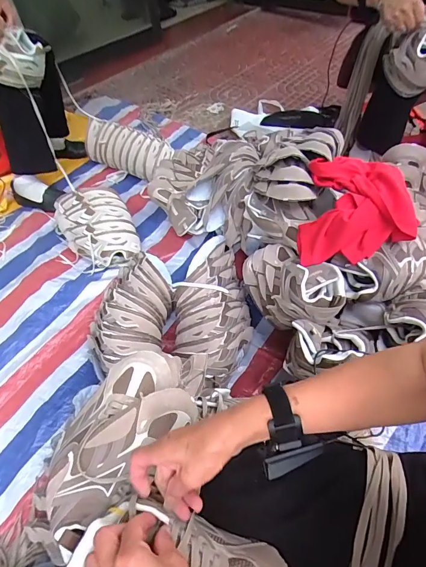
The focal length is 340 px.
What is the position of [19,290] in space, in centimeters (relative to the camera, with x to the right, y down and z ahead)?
(-57.0, 2.0, 101.3)

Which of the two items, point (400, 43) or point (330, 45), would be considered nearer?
point (400, 43)

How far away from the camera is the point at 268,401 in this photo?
14.16 inches

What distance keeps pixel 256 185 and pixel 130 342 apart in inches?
18.12

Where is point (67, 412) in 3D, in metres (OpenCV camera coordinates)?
(-0.338, 0.300, 0.800)

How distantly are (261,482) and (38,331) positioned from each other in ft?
2.418

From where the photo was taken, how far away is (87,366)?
87.3 centimetres

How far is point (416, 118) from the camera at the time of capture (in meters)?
1.290

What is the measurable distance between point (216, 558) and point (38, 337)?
29.08 inches

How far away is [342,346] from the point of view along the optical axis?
0.638m

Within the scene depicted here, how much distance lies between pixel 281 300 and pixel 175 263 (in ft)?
1.470

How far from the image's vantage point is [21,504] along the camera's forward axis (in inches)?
27.35

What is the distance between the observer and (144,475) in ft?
1.293

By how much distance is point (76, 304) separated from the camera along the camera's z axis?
96.5cm

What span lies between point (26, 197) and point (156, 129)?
0.603 metres

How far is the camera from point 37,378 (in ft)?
2.815

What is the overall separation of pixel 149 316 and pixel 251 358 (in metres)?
0.288

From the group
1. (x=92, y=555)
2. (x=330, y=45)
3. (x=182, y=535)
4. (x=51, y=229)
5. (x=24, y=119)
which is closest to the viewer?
(x=92, y=555)

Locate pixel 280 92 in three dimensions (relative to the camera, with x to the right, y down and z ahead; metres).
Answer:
(0.305, -0.861, 1.550)

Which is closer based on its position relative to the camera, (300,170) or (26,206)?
(300,170)

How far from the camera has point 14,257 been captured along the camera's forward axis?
109.2 cm

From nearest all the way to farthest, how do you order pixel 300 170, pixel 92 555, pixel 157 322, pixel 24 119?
pixel 92 555 < pixel 300 170 < pixel 157 322 < pixel 24 119

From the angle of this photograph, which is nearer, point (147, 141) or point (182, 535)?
point (182, 535)
